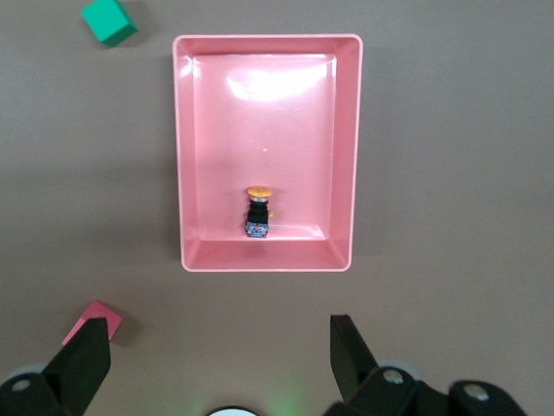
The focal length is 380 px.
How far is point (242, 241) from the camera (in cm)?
63.2
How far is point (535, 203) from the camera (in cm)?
61.2
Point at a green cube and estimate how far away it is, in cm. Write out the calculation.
Location: (104, 16)
Edge pixels: (92, 31), (124, 10)
Size in the image = √((124 - 92)² + (31 - 10)²) = 38 px
Real size ≈ 5.4 cm
Depth = focal length · real size / size in the image = 380 · 5.4 / 38 = 54.0 cm
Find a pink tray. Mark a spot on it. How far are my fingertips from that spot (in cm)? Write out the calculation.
Where the fingertips would meet: at (219, 321), depth ≈ 16.4 cm
Pink tray: at (267, 104), depth ≈ 58.6 cm
Forward = object depth - fingertip depth = 58.6 - 16.4 = 42.2 cm
Right of the fingertips ≈ 4.6 cm
Down from the fingertips ≈ -18.2 cm
Total distance = √(forward² + right² + down²) = √(42.2² + 4.6² + (-18.2)²) = 46.2 cm
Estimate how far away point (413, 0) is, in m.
0.550
